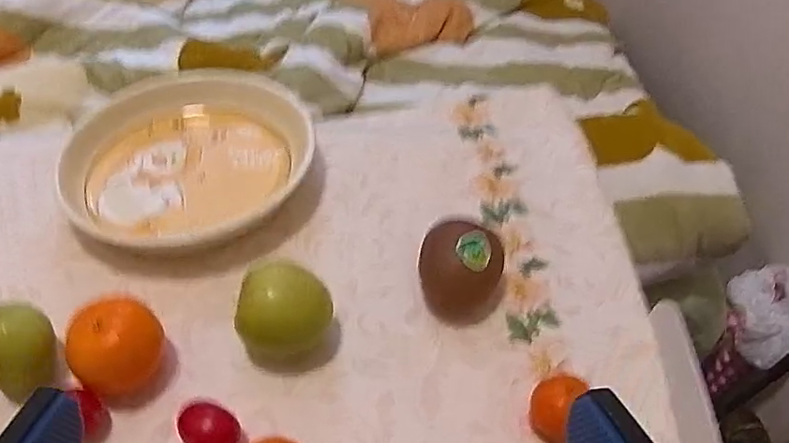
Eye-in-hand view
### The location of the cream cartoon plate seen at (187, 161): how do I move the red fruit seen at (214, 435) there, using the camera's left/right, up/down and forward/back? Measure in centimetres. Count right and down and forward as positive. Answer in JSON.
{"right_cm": -5.2, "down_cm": -15.9, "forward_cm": 17.2}

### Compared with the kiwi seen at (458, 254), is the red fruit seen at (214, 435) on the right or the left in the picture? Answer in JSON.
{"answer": "left"}

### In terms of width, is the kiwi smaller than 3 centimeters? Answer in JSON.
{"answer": false}

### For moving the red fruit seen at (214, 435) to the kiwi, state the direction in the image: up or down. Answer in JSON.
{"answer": "up"}

